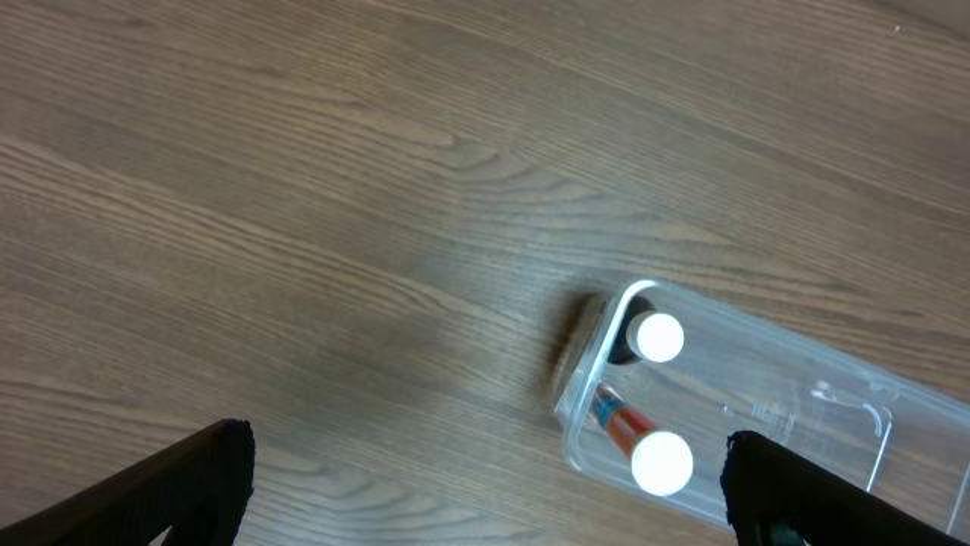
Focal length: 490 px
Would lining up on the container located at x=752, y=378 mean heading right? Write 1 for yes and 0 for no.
1
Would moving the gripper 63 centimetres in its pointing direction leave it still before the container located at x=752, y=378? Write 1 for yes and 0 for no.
0
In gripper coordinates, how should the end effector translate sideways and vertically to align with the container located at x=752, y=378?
22.9 centimetres right; 19.4 centimetres down
